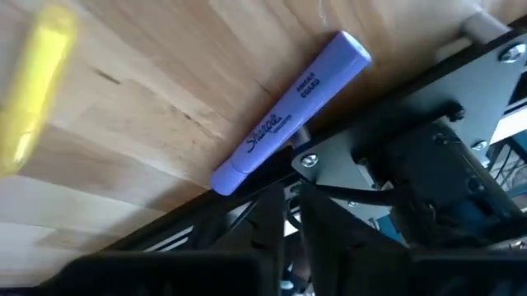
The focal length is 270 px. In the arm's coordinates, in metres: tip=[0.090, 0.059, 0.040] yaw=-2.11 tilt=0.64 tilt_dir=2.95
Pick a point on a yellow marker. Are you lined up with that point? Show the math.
Yellow marker: at (34, 86)
Going straight down, the gripper lands at: (260, 96)
Gap right in the picture ≈ -0.086 m
Gap up in the picture ≈ 0.035 m
Picture right, in the arm's axes = (cos(yaw), sin(yaw)) = (cos(-2.11), sin(-2.11)) = (-0.513, -0.858)
Picture up, in the arm's axes = (-sin(yaw), cos(yaw)) = (0.858, -0.513)
Move = gap right * picture right + gap up * picture up = -0.086 * (-0.513, -0.858) + 0.035 * (0.858, -0.513) = (0.074, 0.056) m
Goal = tip + move = (0.090, 0.059) + (0.074, 0.056) = (0.164, 0.115) m
Length of the move = sqrt(0.074^2 + 0.056^2) = 0.093 m
Lined up (within 0.02 m)? 0.093 >= 0.02, so no
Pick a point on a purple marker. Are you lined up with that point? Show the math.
Purple marker: at (290, 111)
Going straight down, the gripper lands at: (260, 96)
Gap right in the picture ≈ 0.011 m
Gap up in the picture ≈ 0.002 m
Picture right, in the arm's axes = (cos(yaw), sin(yaw)) = (cos(-2.11), sin(-2.11)) = (-0.513, -0.858)
Picture up, in the arm's axes = (-sin(yaw), cos(yaw)) = (0.858, -0.513)
Move = gap right * picture right + gap up * picture up = 0.011 * (-0.513, -0.858) + 0.002 * (0.858, -0.513) = (-0.004, -0.010) m
Goal = tip + move = (0.090, 0.059) + (-0.004, -0.010) = (0.086, 0.049) m
Length of the move = sqrt((-0.004)^2 + (-0.010)^2) = 0.011 m
Lined up (within 0.02 m)? 0.011 < 0.02, so yes
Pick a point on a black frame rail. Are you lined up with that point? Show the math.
Black frame rail: at (411, 87)
Going straight down, the gripper lands at: (260, 96)
Gap right in the picture ≈ 0.075 m
Gap up in the picture ≈ 0.007 m
Picture right, in the arm's axes = (cos(yaw), sin(yaw)) = (cos(-2.11), sin(-2.11)) = (-0.513, -0.858)
Picture up, in the arm's axes = (-sin(yaw), cos(yaw)) = (0.858, -0.513)
Move = gap right * picture right + gap up * picture up = 0.075 * (-0.513, -0.858) + 0.007 * (0.858, -0.513) = (-0.032, -0.068) m
Goal = tip + move = (0.090, 0.059) + (-0.032, -0.068) = (0.058, -0.009) m
Length of the move = sqrt((-0.032)^2 + (-0.068)^2) = 0.075 m
Lined up (within 0.02 m)? 0.075 >= 0.02, so no
